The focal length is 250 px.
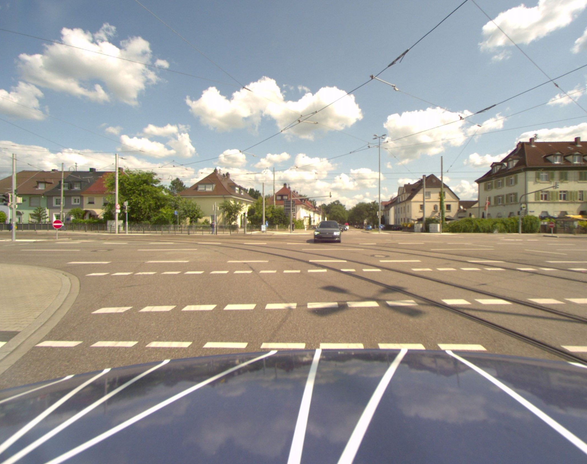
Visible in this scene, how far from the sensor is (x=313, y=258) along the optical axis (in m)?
10.3

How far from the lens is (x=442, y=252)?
11242 millimetres

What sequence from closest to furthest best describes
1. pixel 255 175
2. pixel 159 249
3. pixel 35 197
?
pixel 159 249 < pixel 255 175 < pixel 35 197

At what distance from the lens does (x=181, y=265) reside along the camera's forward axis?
9639 mm

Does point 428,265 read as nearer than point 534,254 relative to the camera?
Yes

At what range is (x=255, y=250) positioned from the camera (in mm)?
13517

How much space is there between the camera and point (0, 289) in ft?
22.9

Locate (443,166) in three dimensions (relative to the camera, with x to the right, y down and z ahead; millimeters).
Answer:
(24595, -10762, 38657)

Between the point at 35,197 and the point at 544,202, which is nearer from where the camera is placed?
the point at 544,202

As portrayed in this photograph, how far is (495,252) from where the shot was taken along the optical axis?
11017 millimetres

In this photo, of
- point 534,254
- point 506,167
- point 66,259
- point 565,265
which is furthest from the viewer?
point 506,167

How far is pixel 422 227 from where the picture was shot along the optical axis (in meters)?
42.3

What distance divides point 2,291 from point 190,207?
3634cm

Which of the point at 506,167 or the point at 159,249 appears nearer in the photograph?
the point at 159,249

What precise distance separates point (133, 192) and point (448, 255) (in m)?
45.0

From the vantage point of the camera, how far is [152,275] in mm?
8226

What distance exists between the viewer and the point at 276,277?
7.40 metres

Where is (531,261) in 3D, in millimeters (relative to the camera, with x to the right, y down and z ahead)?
(9089, 1118, 8794)

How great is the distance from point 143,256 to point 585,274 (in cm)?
1621

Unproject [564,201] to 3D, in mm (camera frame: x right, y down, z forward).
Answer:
(42132, -4623, 34984)

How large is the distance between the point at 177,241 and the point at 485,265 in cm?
1879

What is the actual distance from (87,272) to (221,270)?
4.31 m

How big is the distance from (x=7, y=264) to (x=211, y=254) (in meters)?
7.22
